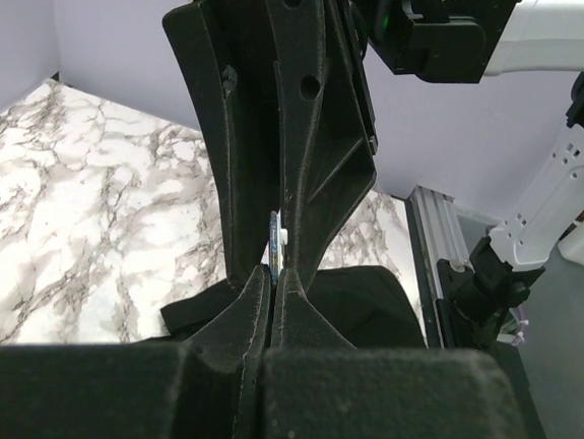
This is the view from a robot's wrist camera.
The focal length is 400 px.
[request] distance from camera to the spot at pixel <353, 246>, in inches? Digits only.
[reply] 26.1
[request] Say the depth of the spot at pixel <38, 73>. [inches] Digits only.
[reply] 27.1
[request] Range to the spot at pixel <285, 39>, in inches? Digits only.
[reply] 5.8
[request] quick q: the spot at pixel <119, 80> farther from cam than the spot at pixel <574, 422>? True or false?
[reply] true
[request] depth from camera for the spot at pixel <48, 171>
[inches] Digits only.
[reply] 22.2
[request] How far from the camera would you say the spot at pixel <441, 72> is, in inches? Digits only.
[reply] 10.2
